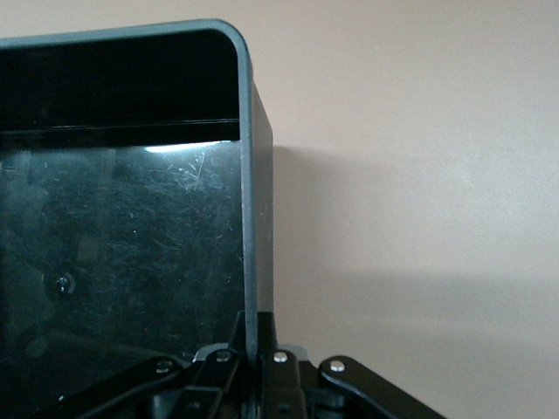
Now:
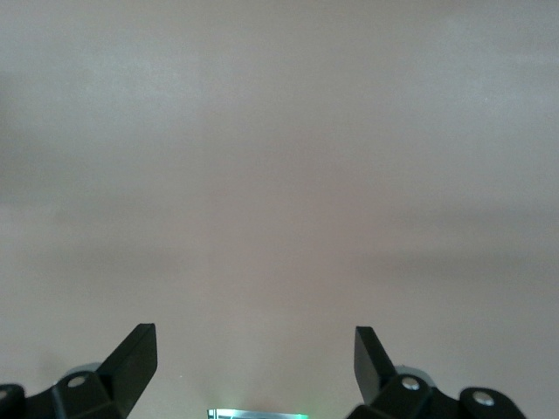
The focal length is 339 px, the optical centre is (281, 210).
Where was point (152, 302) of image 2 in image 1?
out of view
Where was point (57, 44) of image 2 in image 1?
out of view
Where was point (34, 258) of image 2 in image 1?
out of view
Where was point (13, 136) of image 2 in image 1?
out of view
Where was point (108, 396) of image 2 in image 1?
on the gripper
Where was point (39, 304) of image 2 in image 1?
out of view
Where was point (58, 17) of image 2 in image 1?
out of view
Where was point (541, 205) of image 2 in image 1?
out of view
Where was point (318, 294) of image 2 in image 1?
out of view
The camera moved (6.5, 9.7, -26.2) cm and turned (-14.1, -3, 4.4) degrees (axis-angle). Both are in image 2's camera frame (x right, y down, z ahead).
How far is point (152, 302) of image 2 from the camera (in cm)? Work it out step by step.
In image 1: out of view, so can't triangulate
Estimated depth ≈ 61.3 cm
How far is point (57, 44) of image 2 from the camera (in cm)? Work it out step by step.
In image 1: out of view, so can't triangulate
Estimated depth ≈ 52.1 cm
